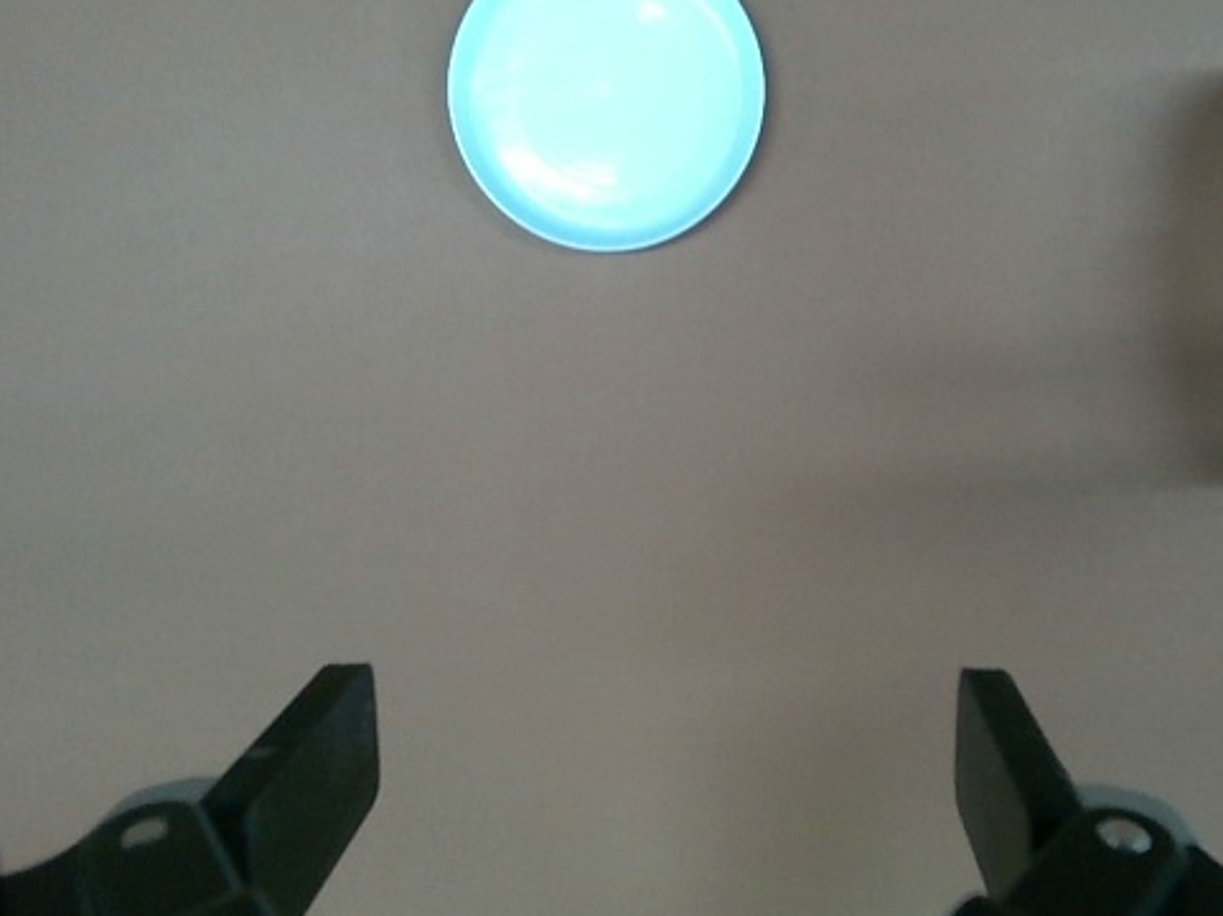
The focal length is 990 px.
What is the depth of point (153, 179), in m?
0.597
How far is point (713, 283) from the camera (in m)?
0.604
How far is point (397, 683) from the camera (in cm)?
62.9
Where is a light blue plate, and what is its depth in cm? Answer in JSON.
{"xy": [603, 62], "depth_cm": 58.5}
